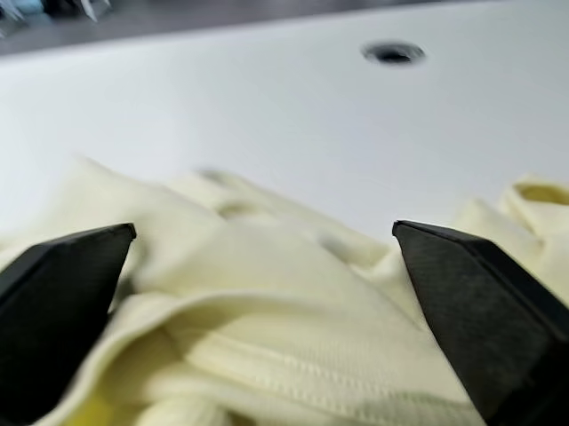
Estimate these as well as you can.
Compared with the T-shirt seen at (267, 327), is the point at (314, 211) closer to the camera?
Nope

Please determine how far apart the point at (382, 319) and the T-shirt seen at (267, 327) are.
Close to 0.034 m.

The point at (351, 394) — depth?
0.064 m or so.

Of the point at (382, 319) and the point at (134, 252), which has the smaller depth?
The point at (382, 319) is the nearer one.

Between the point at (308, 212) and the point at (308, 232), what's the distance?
Approximately 0.032 m.

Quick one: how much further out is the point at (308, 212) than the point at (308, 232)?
About 0.031 m further away.

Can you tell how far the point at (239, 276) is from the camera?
0.087 m.

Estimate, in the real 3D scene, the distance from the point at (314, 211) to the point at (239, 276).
They're about 0.069 m apart.

